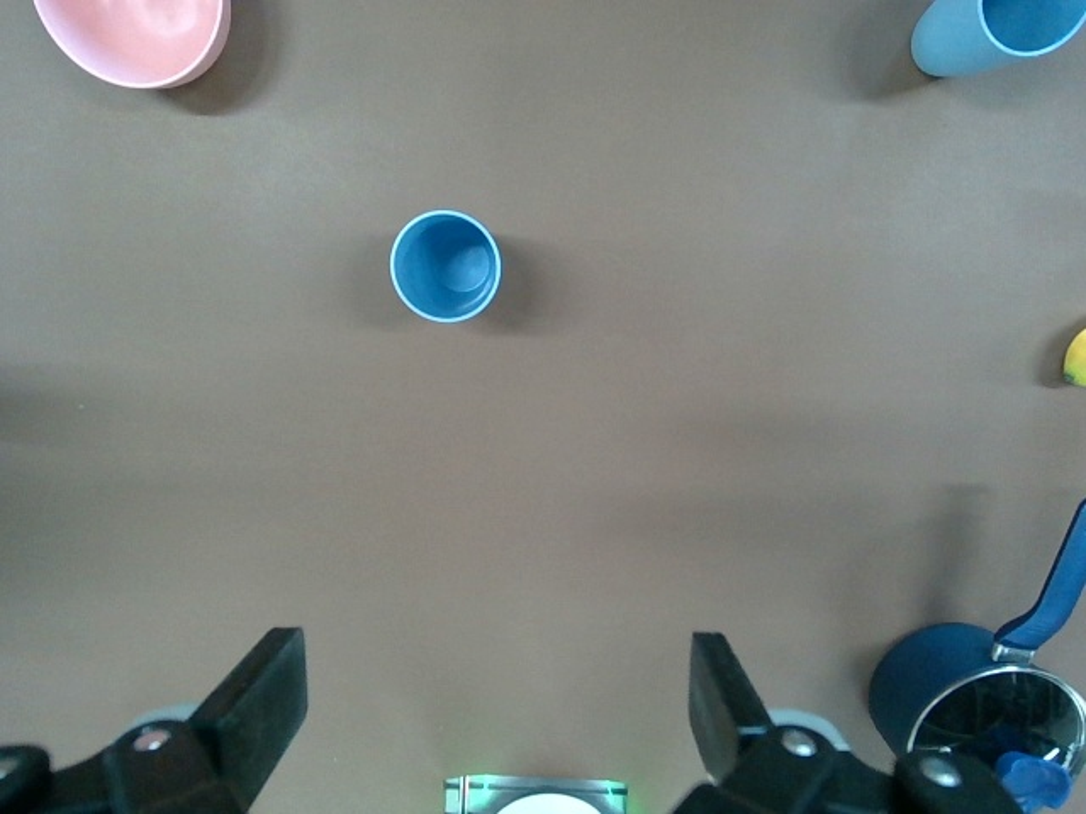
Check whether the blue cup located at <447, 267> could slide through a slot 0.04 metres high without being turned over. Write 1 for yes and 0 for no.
0
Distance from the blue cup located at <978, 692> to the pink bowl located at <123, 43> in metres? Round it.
approximately 0.92 metres
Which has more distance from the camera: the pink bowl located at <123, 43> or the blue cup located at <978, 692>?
the blue cup
